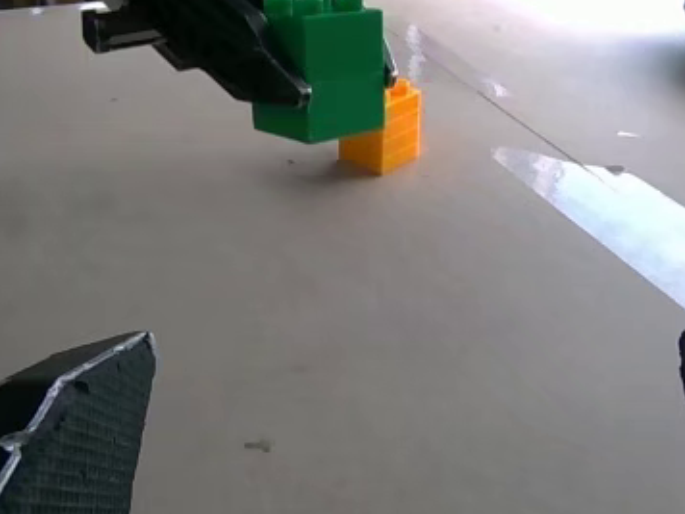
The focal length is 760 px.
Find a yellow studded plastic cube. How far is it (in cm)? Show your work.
Position in the image: (378, 151)
Opposite edges: (362, 166), (420, 104)
Size in pixels = sqrt((420 - 362)^2 + (166 - 104)^2) = 85 px
Real size: about 4.4 cm
Distance = focal length * real size / size in pixels = 760 * 4.4 / 85 = 39.3 cm
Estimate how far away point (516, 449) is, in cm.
23.6
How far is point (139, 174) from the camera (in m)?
0.399
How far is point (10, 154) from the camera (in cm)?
42.2
